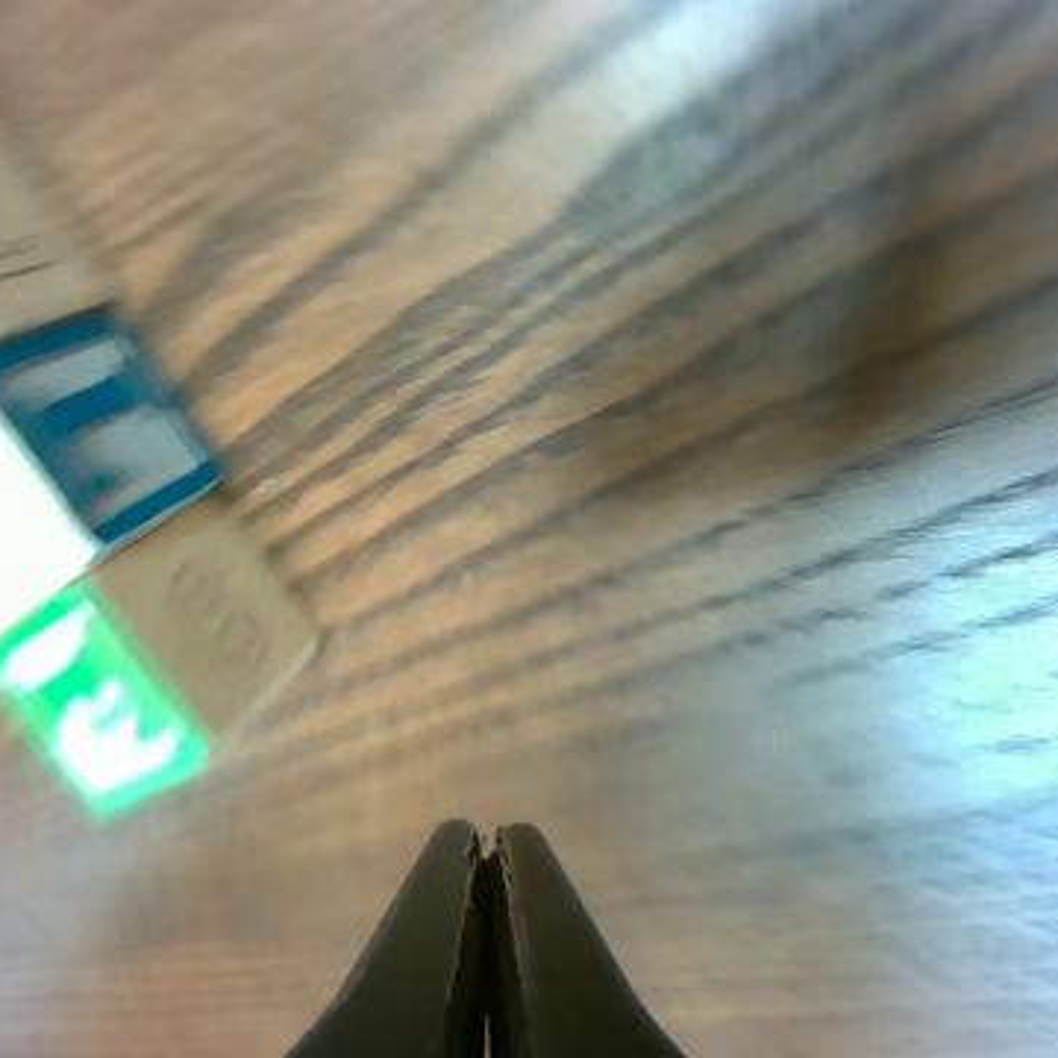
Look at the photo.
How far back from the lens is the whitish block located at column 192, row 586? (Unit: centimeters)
13.5 cm
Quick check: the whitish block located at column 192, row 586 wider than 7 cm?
no
